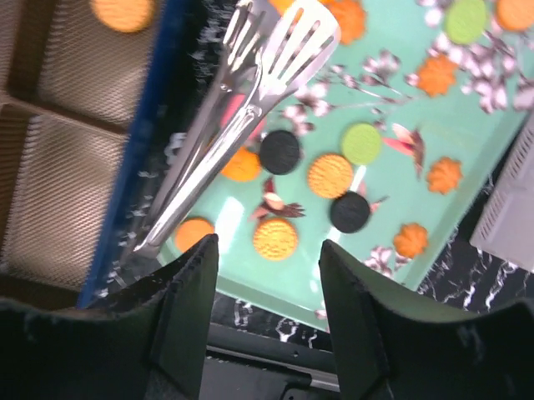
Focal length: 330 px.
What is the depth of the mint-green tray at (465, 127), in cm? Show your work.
Physical span ≈ 39.4 cm
Edge pixels: (256, 304), (491, 22)
Span in the image = √((491 − 256)² + (304 − 22)²) = 367 px
Distance from the camera = focal length × physical span / span in the image = 330 × 39.4 / 367 = 35.4 cm
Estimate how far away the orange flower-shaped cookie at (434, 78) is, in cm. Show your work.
Physical span ≈ 4.1 cm
Edge pixels: (424, 91), (449, 60)
Span in the image = √((449 − 424)² + (91 − 60)²) = 40 px
Distance from the camera = focal length × physical span / span in the image = 330 × 4.1 / 40 = 33.8 cm
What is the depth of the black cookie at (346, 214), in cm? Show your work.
Physical span ≈ 4.5 cm
Edge pixels: (332, 223), (367, 202)
Span in the image = √((367 − 332)² + (223 − 202)²) = 41 px
Distance from the camera = focal length × physical span / span in the image = 330 × 4.5 / 41 = 36.2 cm
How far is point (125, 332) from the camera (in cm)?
5.7
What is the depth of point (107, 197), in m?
0.320
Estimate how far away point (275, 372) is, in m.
0.416
